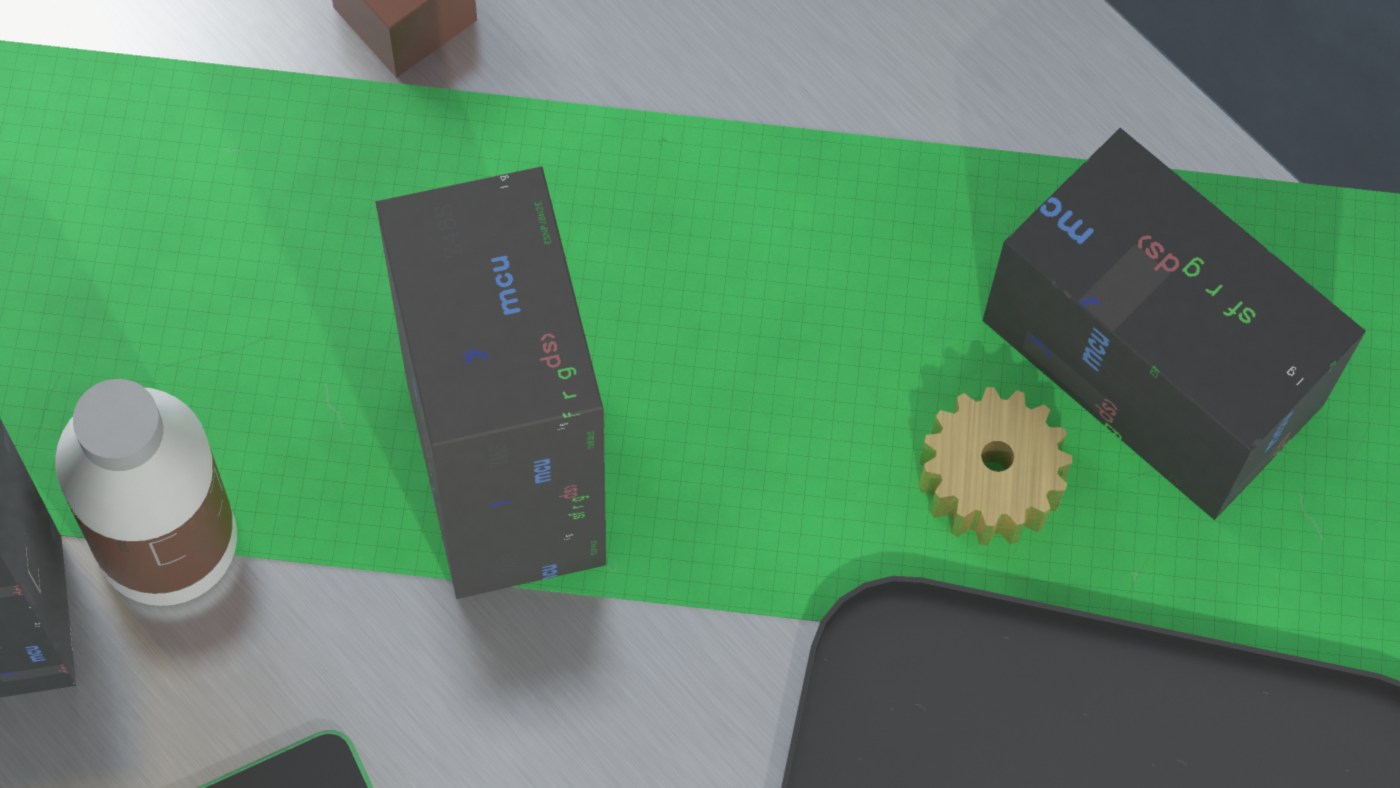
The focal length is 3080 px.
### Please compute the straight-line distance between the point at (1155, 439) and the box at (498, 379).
11.4 inches.

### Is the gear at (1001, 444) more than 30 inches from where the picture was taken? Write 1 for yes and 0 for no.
1

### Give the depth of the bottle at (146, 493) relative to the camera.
43.4 inches.

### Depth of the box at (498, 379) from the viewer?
41.4 inches.

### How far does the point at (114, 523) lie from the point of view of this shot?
43.7 inches.

